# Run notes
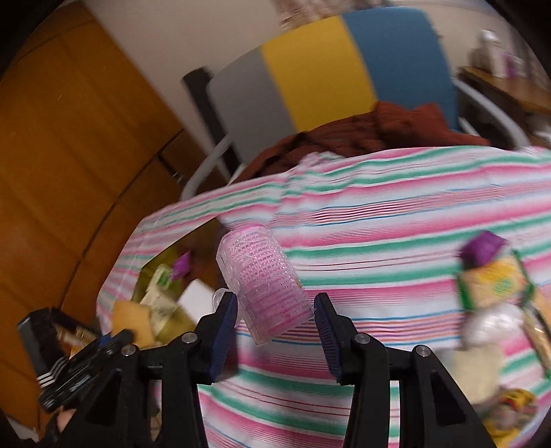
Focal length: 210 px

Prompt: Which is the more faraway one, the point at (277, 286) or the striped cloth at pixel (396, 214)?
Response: the striped cloth at pixel (396, 214)

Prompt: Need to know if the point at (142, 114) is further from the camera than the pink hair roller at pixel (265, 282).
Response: yep

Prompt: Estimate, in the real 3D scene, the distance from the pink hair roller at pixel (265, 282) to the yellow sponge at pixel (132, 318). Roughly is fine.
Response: roughly 23 cm

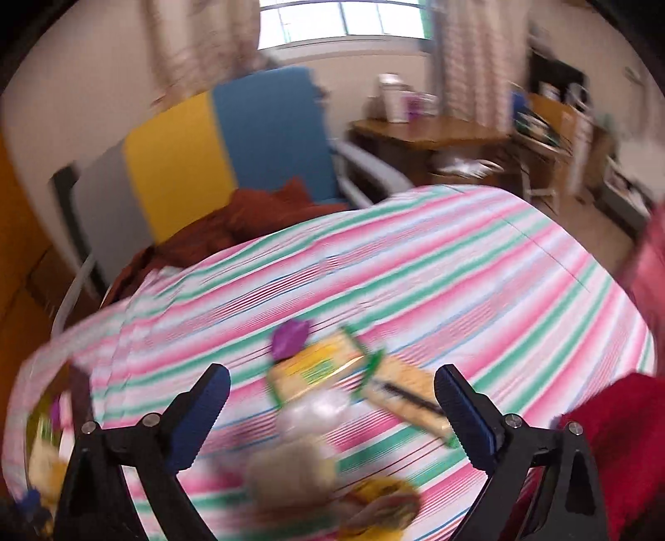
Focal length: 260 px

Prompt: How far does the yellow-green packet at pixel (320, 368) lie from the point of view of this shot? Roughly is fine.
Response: roughly 24 cm

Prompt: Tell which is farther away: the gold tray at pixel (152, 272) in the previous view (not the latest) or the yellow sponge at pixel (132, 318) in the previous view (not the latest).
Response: the gold tray

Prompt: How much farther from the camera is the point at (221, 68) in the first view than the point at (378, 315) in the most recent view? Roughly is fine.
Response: 59 cm

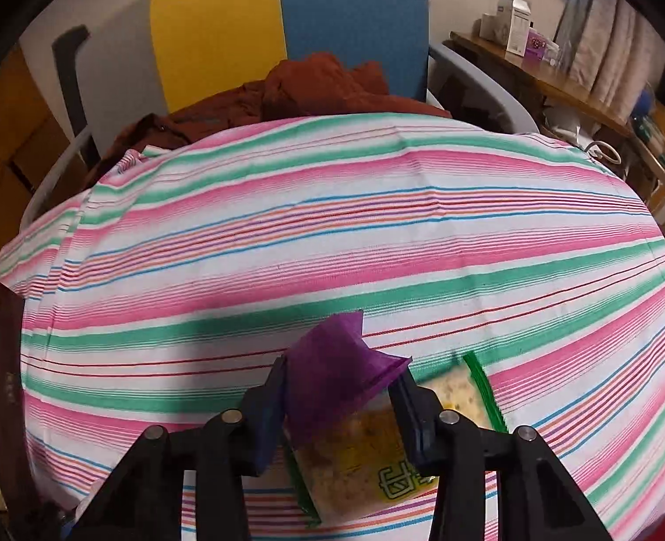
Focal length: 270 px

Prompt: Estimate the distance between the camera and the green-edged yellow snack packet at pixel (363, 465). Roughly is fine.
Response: roughly 9 cm

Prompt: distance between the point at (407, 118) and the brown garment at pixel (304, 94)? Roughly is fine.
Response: roughly 11 cm

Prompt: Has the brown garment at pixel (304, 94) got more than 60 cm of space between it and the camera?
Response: nope

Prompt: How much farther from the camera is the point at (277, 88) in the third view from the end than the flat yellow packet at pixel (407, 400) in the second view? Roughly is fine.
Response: 54 cm

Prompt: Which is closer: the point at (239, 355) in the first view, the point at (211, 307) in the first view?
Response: the point at (239, 355) in the first view

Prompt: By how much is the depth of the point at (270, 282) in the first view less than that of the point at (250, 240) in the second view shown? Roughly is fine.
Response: 35 cm

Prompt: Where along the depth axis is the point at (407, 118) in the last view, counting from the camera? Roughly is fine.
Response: roughly 23 cm

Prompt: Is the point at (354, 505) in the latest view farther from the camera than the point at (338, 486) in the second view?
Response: nope

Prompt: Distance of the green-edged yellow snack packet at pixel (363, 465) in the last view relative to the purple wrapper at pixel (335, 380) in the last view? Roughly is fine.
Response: roughly 4 cm

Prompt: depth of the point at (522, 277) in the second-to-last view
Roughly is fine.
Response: roughly 29 cm

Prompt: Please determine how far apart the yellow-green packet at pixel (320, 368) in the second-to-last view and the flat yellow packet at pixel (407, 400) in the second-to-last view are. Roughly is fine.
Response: roughly 9 cm

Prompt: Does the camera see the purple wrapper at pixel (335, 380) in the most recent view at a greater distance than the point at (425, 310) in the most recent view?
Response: nope

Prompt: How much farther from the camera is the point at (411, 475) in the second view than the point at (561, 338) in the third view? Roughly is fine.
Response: 4 cm

